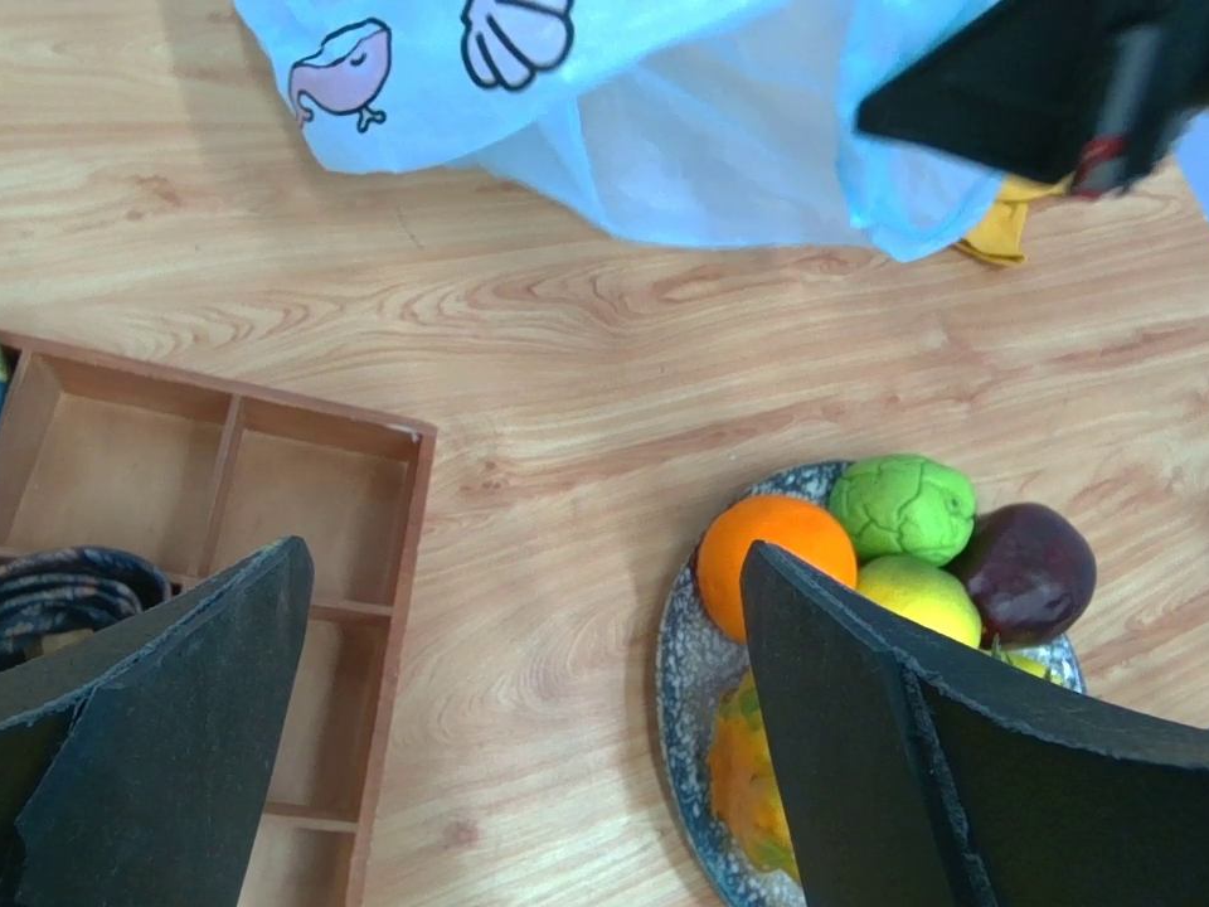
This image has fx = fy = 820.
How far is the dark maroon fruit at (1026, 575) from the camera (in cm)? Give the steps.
Physical span ≈ 7.2 cm
Opposite edges: (996, 510), (1055, 638)
Apparent span = √((1055 − 996)² + (638 − 510)²) = 141 px
Distance from the camera = focal length × physical span / apparent span = 820 × 7.2 / 141 = 41.9 cm
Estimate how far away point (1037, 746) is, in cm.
6.4
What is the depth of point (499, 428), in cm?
43.7
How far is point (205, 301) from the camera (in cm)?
41.0
